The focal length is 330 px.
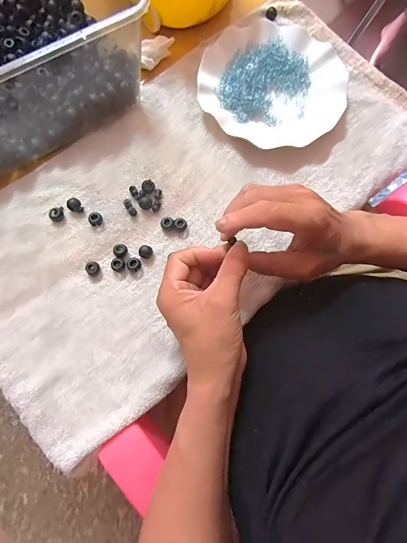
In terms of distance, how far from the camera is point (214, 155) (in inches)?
16.07

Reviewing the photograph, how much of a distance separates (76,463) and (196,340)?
0.18 meters

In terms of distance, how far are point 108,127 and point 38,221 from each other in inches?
5.58

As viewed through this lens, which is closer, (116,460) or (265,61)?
(116,460)

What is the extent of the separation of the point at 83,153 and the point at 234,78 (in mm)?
210

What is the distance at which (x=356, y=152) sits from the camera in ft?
1.44

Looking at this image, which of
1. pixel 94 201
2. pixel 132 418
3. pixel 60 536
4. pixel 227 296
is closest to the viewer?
pixel 227 296

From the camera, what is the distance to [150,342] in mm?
352

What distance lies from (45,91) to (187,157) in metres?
0.19

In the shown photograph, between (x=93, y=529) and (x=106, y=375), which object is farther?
(x=93, y=529)

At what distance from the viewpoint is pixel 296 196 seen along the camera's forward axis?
28.6 centimetres

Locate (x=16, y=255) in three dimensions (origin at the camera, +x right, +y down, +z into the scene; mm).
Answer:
(-211, -18, 371)

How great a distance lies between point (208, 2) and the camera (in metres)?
0.41

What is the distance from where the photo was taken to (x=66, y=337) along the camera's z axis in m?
0.35

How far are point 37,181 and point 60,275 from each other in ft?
0.39

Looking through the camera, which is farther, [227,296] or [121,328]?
[121,328]

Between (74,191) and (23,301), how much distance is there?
0.454 ft

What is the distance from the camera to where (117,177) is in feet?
1.30

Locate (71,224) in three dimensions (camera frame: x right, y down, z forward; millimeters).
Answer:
(-154, -55, 381)

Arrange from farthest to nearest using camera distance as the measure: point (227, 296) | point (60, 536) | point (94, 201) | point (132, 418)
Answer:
point (60, 536)
point (94, 201)
point (132, 418)
point (227, 296)

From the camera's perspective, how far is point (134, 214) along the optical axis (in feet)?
1.26

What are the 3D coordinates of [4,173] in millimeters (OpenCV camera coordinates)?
(-238, -117, 391)

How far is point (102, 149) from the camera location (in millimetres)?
400
